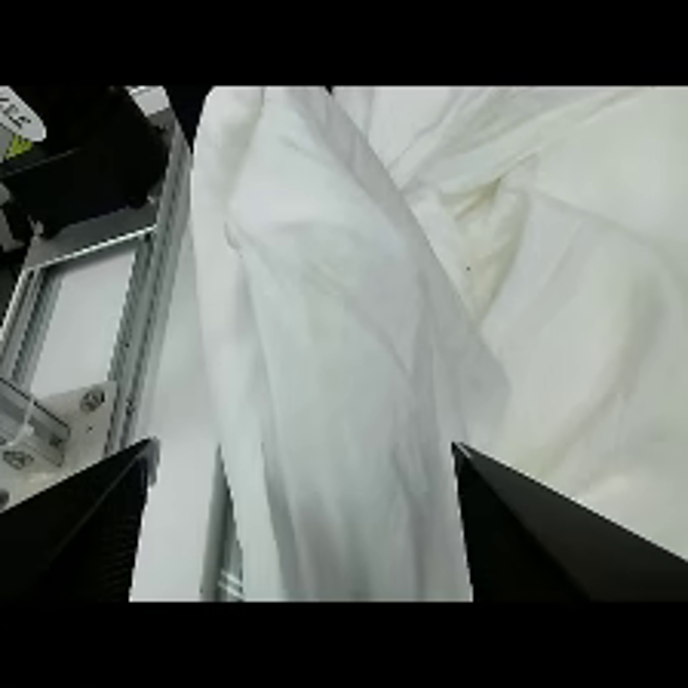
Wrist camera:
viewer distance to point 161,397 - 551 millimetres
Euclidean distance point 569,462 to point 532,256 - 103 millimetres
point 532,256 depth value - 354 millimetres
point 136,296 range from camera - 624 millimetres
